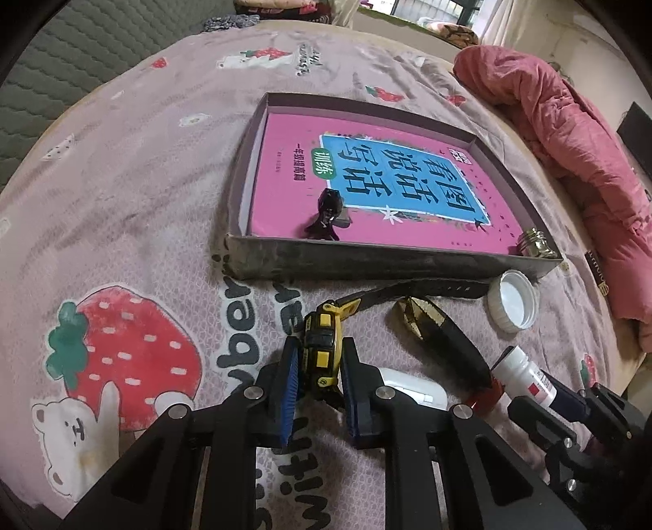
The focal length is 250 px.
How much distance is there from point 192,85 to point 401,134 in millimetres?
317

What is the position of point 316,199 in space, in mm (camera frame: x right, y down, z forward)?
(-5, -59, 182)

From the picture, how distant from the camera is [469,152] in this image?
11.54 inches

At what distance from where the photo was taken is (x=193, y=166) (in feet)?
0.592

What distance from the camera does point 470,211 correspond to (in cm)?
21.6

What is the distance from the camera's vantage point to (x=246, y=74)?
0.296 m

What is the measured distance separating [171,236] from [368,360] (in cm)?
15.1

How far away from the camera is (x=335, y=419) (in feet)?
0.395

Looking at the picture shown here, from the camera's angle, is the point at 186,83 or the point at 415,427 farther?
the point at 186,83

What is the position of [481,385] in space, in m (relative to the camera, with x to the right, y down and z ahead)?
(0.102, 0.068, 0.127)

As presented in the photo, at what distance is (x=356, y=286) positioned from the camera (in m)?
0.155

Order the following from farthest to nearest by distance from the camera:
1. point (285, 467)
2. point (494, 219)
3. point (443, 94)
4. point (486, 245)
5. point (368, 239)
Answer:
point (443, 94) > point (494, 219) > point (486, 245) > point (368, 239) > point (285, 467)

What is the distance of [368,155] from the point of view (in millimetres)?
229

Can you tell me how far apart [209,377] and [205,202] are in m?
0.123

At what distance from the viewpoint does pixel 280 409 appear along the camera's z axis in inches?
2.90

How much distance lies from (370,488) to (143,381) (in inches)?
5.39

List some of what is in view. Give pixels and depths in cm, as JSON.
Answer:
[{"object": "pink book", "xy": [367, 192], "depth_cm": 19.7}, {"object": "tray", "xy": [367, 265], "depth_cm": 14.3}, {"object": "bedsheet", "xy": [135, 212], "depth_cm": 14.9}]

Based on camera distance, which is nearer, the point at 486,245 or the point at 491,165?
the point at 486,245
